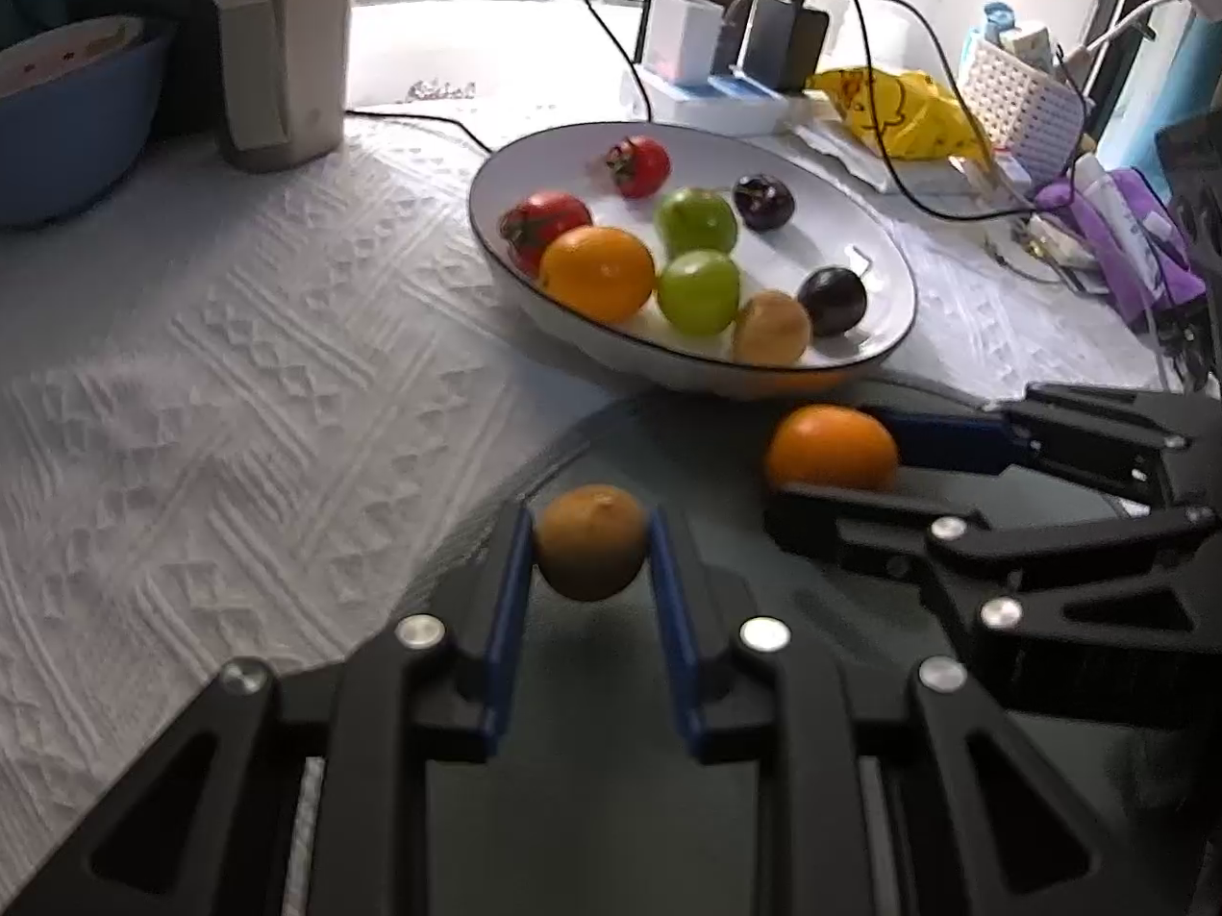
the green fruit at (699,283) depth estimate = 7.2 in
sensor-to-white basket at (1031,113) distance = 12.9 in
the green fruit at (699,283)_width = 1.1 in
